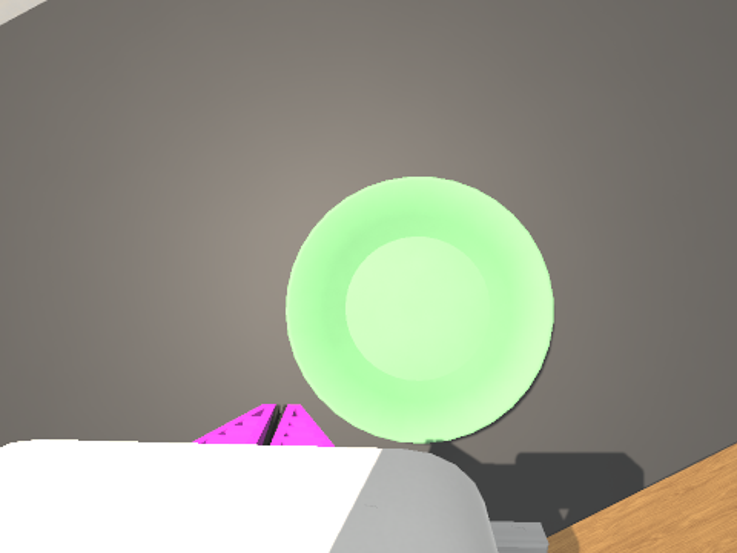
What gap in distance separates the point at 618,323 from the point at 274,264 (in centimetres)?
26.7

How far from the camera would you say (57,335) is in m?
0.423

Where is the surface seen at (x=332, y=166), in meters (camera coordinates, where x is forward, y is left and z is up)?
(0.417, 0.029, 0.090)

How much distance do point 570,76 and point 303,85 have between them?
21.8 cm

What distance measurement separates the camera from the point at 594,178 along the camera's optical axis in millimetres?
391

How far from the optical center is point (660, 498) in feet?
3.899

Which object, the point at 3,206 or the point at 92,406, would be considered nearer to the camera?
the point at 92,406

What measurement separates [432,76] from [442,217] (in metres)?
0.123

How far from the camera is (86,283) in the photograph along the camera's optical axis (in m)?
0.427

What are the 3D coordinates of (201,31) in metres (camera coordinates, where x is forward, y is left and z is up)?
(0.447, 0.145, 0.214)

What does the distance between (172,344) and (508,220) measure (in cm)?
28.0

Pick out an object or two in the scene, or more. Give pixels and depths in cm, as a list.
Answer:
- plate [419, 309]: 38.9 cm

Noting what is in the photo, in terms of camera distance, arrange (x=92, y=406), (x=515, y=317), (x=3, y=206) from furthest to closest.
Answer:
1. (x=3, y=206)
2. (x=92, y=406)
3. (x=515, y=317)

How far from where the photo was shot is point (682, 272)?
37.5cm

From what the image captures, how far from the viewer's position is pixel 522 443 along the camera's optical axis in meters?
0.371

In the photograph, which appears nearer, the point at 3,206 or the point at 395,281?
the point at 395,281

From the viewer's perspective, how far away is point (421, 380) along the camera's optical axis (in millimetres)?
381

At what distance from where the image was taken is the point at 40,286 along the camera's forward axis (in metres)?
0.431
